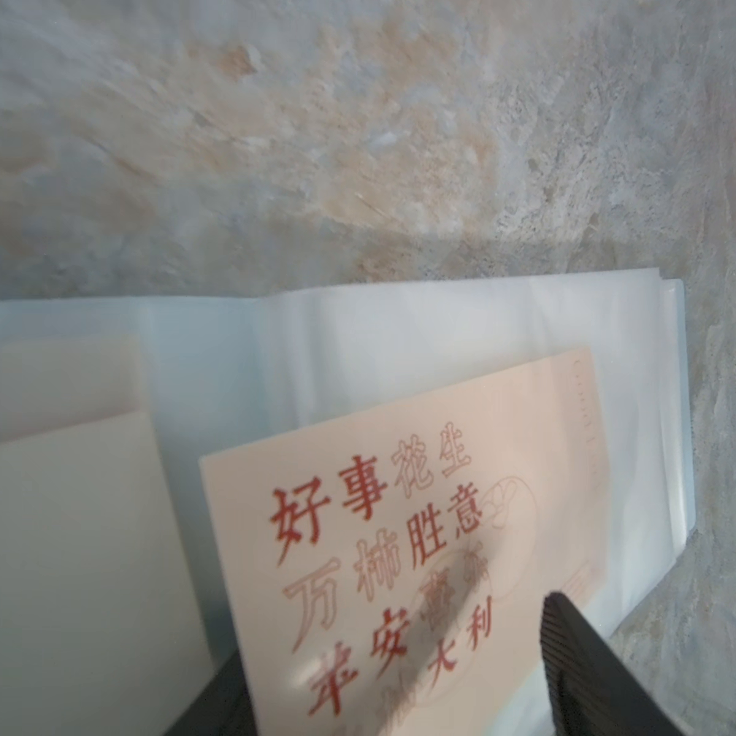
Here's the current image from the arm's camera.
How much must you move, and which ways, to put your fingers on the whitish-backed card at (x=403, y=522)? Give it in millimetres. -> left: 5 millimeters, up: 18 millimeters, forward: 7 millimeters
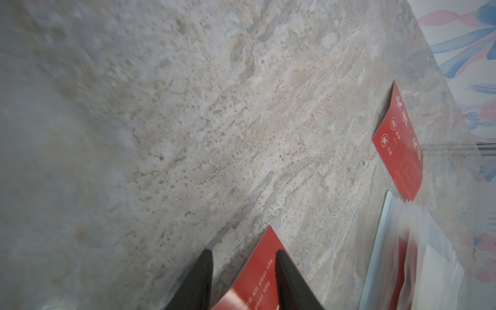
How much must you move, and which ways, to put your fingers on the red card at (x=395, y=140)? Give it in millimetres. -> right: 181 millimeters, up: 12 millimeters, forward: 131 millimeters
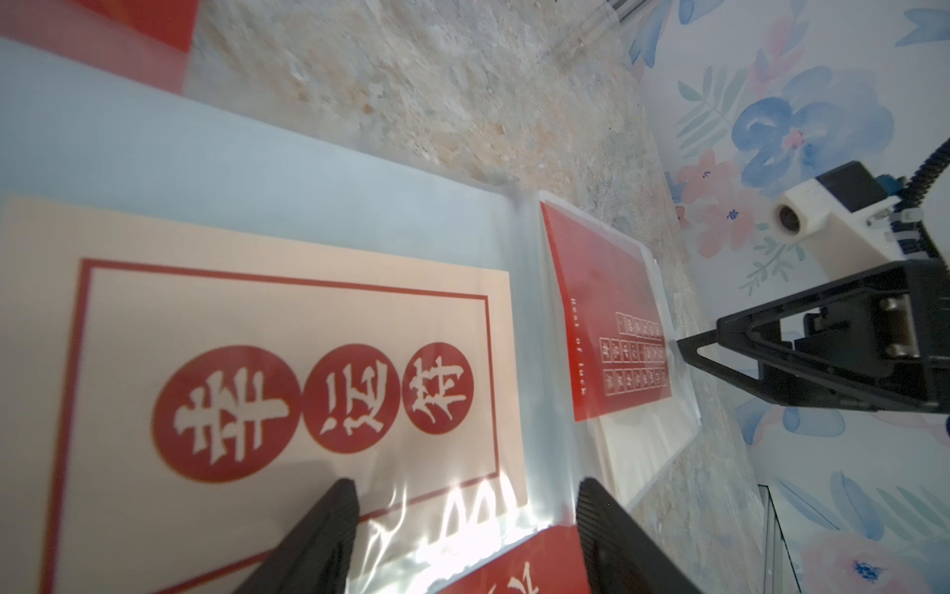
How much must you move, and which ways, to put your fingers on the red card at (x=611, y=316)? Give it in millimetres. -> right: 78 millimeters, up: 0 millimeters, forward: 95 millimeters
